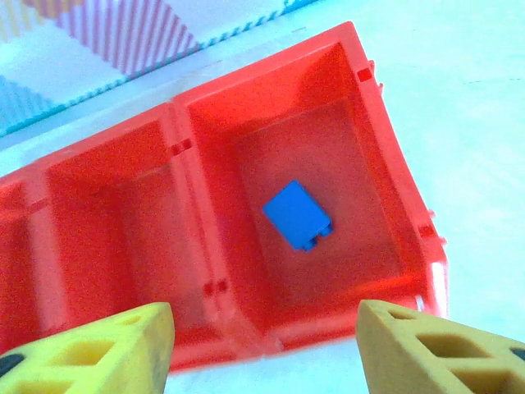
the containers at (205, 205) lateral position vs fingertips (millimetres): left 34
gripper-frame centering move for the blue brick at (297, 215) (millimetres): right 24, down 35
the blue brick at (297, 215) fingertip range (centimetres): 13.2
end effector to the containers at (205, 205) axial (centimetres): 10.3
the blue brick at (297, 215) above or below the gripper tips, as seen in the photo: above
